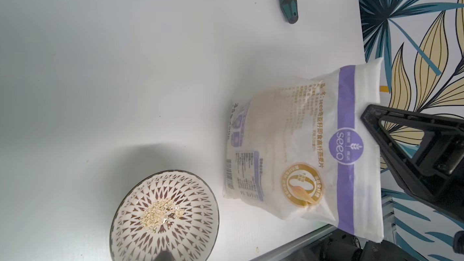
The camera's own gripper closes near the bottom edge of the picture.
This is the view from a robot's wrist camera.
So is the patterned bowl at (x=140, y=245) left of the fingers, or right of them?
left
Robot, how far forward along the gripper's pointing direction is the patterned bowl at (x=140, y=245) from your fingertips, in centimeters?
10.7 centimetres
